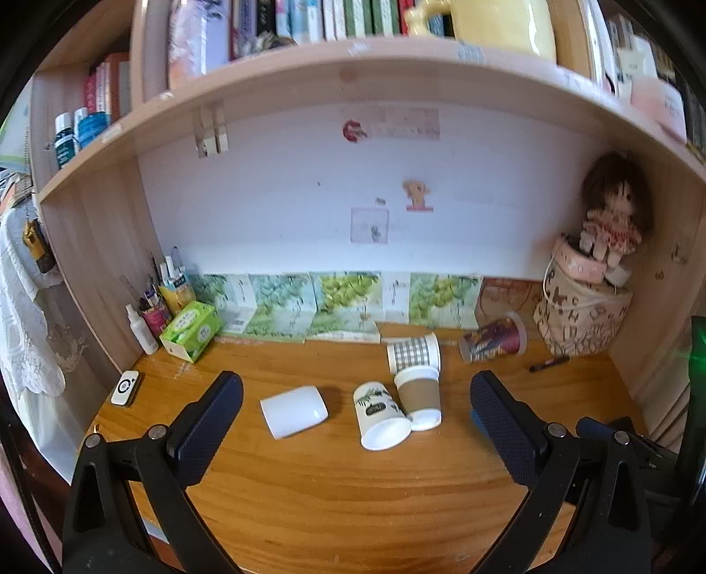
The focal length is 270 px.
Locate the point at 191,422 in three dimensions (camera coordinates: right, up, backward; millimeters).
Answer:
(-53, -42, -70)

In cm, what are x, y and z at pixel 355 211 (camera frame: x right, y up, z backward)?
(0.4, 15.5, -49.2)

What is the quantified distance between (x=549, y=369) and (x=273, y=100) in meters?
0.73

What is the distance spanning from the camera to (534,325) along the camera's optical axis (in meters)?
0.53

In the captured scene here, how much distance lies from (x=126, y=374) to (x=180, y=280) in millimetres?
265

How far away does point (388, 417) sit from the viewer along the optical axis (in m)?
0.32

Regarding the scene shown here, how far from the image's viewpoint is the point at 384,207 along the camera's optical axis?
0.48m

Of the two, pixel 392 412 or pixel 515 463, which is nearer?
pixel 515 463

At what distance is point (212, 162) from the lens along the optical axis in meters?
0.46

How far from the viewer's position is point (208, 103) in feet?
1.25

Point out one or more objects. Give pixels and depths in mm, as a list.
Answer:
- dark red printed cup (493,340): 432 mm
- checked cup (414,353): 433 mm
- plain white cup (294,411): 360 mm
- brown-sleeved paper cup (419,398): 361 mm
- printed bag (583,318): 386 mm
- desk (353,495): 292 mm

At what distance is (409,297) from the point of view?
1.916 ft

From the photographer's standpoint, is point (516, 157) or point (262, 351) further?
point (262, 351)

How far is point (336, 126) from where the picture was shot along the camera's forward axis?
0.40 metres

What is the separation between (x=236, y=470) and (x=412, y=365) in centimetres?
32.7

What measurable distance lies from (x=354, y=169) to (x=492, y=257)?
322 mm

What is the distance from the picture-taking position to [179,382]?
45.5 centimetres
